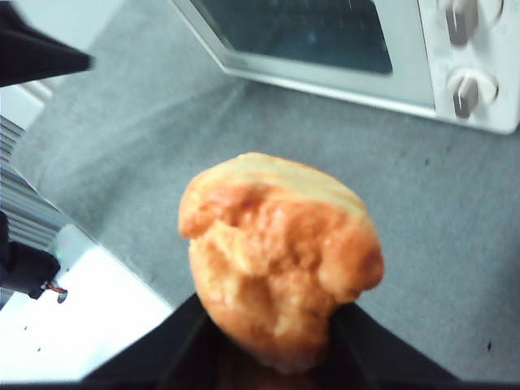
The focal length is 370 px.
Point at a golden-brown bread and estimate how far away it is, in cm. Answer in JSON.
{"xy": [277, 251], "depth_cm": 7.9}
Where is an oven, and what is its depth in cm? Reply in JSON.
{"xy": [342, 49], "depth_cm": 33.6}
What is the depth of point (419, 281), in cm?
31.1
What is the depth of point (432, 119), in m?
0.369
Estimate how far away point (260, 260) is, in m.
0.079
